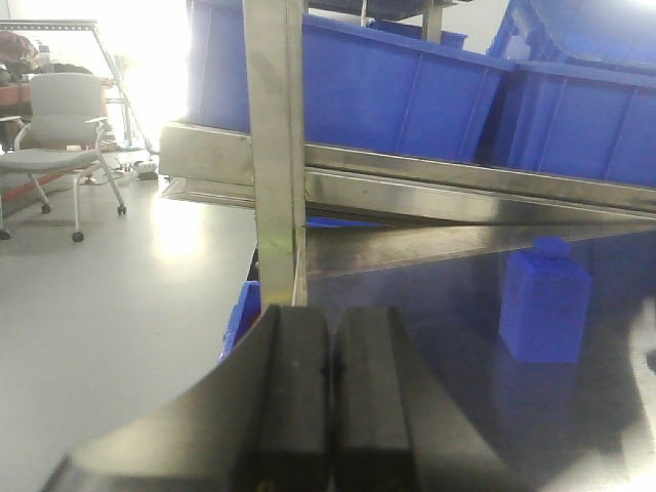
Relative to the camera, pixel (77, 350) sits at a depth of 1.714 metres.
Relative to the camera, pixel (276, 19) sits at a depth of 0.567 metres.
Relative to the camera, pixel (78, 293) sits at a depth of 2.107 metres.
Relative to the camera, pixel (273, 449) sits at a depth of 0.071 metres.
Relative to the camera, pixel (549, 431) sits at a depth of 0.304 metres.
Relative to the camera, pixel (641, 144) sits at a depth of 0.717 metres.
